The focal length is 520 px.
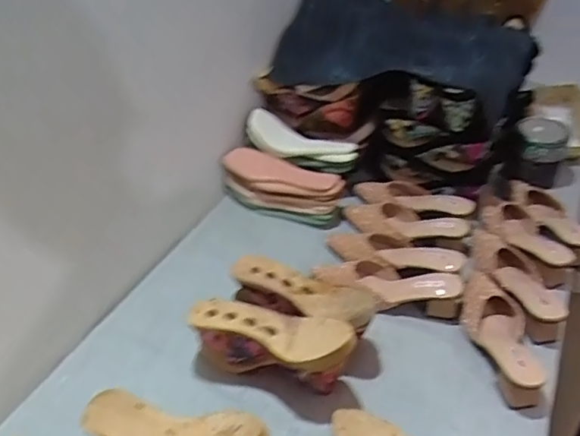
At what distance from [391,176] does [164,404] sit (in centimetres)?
68.4

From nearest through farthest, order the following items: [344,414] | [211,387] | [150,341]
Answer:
[344,414] < [211,387] < [150,341]

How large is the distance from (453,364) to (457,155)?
1.413 ft

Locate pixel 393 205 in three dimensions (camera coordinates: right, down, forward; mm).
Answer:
(215, -26, 1083)

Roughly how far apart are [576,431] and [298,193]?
1.158 meters

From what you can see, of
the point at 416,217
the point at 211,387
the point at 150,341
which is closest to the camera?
the point at 211,387

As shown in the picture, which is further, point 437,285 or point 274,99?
point 274,99

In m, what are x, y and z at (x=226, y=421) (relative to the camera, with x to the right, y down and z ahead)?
(-0.078, 0.250, 0.646)

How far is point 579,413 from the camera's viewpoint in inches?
61.60

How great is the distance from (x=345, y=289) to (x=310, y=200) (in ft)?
1.032

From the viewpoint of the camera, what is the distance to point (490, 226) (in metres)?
1.041

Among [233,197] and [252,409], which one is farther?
[233,197]

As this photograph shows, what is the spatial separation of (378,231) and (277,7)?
1.618 ft

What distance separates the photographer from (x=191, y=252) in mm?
1104

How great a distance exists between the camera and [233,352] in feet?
2.562

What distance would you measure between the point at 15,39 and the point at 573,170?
44.39 inches

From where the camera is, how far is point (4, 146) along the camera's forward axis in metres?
0.710

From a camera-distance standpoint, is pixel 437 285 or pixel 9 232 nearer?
pixel 9 232

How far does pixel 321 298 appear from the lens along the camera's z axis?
819mm

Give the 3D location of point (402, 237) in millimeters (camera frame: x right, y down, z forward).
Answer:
(223, 38, 1034)

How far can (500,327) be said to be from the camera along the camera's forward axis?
86.2 cm

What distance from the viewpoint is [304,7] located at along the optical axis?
4.465ft

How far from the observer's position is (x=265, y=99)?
1.233m
